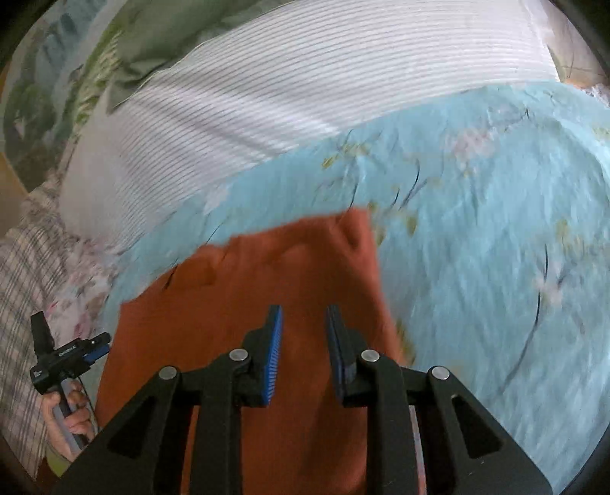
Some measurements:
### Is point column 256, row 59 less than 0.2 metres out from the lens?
No

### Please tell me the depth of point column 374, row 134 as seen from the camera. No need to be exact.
28 centimetres

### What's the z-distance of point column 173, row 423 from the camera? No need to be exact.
5 centimetres

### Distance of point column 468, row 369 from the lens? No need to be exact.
10 centimetres

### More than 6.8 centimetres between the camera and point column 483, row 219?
Yes

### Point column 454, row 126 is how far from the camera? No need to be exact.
21 centimetres

